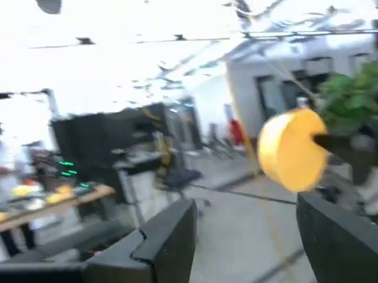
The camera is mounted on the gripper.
### How much reach is still needed along the approach axis to get level with the held bowl at pixel 293,152? I need it in mm.
301 millimeters more.

### The held bowl at pixel 293,152, left or right of the fingertips, and how much? I need it in mm.
Should be 104 millimeters right.

